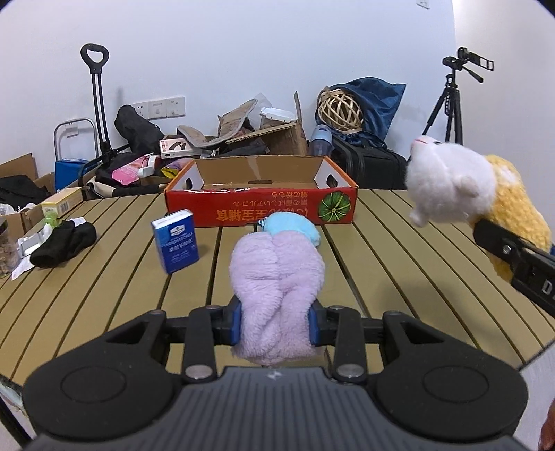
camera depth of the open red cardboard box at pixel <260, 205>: 427 mm
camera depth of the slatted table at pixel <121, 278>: 317 mm
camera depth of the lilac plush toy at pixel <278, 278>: 132 mm
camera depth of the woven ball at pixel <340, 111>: 928 mm
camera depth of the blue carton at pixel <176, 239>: 315 mm
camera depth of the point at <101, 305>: 265 mm
